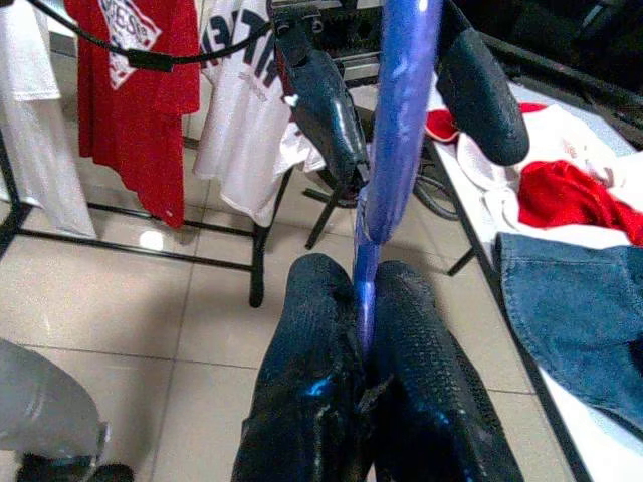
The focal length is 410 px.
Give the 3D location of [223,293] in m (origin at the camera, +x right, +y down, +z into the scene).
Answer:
(-0.242, 0.150, 1.043)

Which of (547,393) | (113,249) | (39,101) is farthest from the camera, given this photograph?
(113,249)

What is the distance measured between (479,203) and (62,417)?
550mm

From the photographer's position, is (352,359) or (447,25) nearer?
(352,359)

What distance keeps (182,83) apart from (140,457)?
0.687 meters

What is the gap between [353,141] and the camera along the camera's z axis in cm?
13.7

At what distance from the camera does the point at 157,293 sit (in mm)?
986

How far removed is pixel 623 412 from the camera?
368 millimetres

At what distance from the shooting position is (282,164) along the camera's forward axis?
83.8 cm

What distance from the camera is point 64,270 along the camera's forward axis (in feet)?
3.124

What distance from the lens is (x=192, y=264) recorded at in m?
1.072

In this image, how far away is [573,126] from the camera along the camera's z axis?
65.0 centimetres

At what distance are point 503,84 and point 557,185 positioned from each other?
1.348 ft

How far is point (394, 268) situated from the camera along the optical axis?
0.273 ft

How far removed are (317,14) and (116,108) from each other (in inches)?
30.13

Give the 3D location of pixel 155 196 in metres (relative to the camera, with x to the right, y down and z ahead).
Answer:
(-0.361, -0.085, 0.906)

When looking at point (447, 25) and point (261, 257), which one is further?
point (261, 257)
